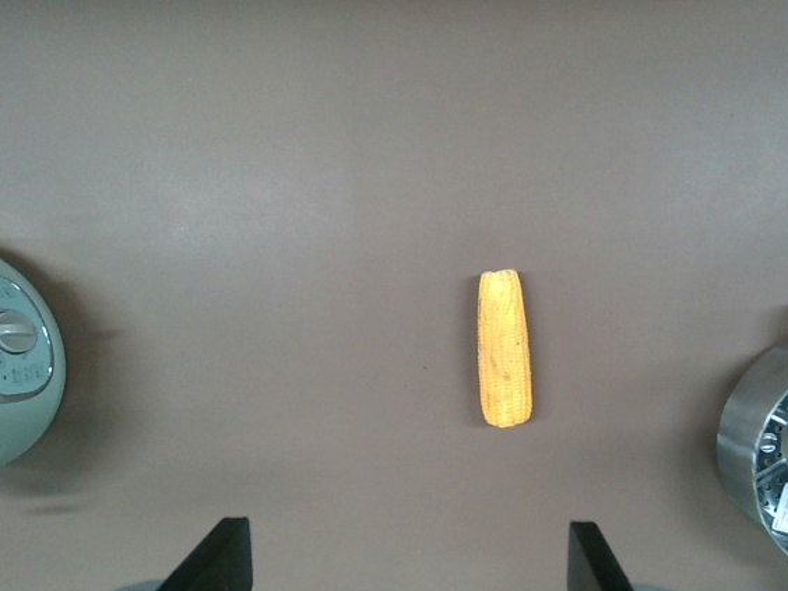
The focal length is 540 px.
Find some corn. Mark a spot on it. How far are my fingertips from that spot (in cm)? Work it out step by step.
Where the fingertips would meet: at (415, 534), depth ≈ 16.4 cm
Corn: at (505, 356), depth ≈ 51.9 cm
Forward = object depth - fingertip depth = 51.9 - 16.4 = 35.5 cm
Right of the fingertips ≈ 6.3 cm
Down from the fingertips ≈ -4.1 cm
Straight-line distance = √(forward² + right² + down²) = √(35.5² + 6.3² + (-4.1)²) = 36.3 cm
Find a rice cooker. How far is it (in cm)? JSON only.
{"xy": [32, 356], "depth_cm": 50.9}
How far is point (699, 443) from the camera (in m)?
0.57
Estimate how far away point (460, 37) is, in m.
0.52
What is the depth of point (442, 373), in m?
0.57
